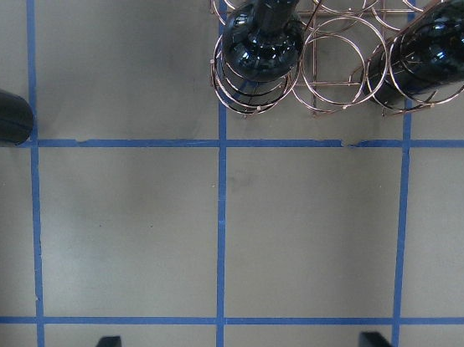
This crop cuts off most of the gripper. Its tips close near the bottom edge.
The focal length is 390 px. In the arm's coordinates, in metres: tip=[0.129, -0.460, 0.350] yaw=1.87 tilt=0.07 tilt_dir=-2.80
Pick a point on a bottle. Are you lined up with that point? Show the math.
Bottle: pixel (433, 52)
Where the gripper would land: (219, 233)
Error right in the picture ≈ 0.185 m
Error up in the picture ≈ 0.176 m
Picture right, in the arm's axes = (cos(yaw), sin(yaw)) = (cos(1.87), sin(1.87)) = (-0.295, 0.956)
Picture up, in the arm's axes = (-sin(yaw), cos(yaw)) = (-0.956, -0.295)
Move = error right × picture right + error up × picture up = 0.185 × (-0.295, 0.956) + 0.176 × (-0.956, -0.295) = (-0.223, 0.125) m
New position = tip + move = (0.129, -0.460) + (-0.223, 0.125) = (-0.094, -0.335) m
Length of the move = √((-0.223)² + 0.125²) = 0.256 m
Lined up (within 0.02 m)? 0.256 ≥ 0.02, so no
